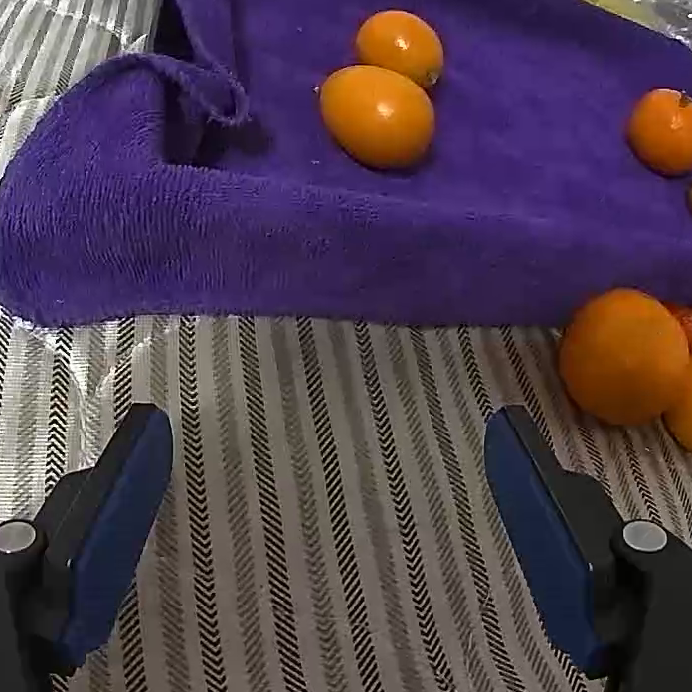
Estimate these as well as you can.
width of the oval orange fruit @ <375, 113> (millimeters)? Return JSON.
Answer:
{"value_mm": 39}
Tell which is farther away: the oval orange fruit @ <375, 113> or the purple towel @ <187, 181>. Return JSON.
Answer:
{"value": "oval orange fruit"}
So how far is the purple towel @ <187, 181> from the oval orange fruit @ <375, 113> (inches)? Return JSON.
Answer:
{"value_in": 3.1}
